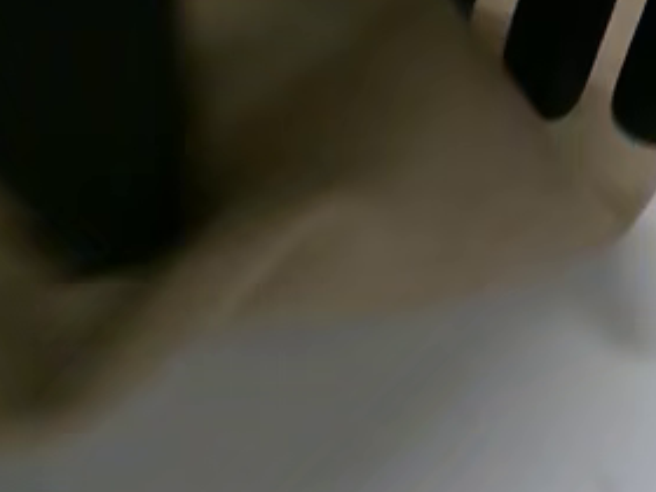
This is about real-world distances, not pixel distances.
1. How far is it from point (329, 345) over to point (193, 453)?
~2.7 centimetres
2. What depth does the camera see point (329, 345) at?
~13.5 centimetres
3. Estimate the camera's range to point (565, 399).
~15.2 centimetres
4. Range to point (247, 387)?
~12.5 centimetres
5. Can you tell how far point (8, 429) is from the camera?
~10.8 centimetres
6. Find the depth of point (333, 474).
~12.3 centimetres
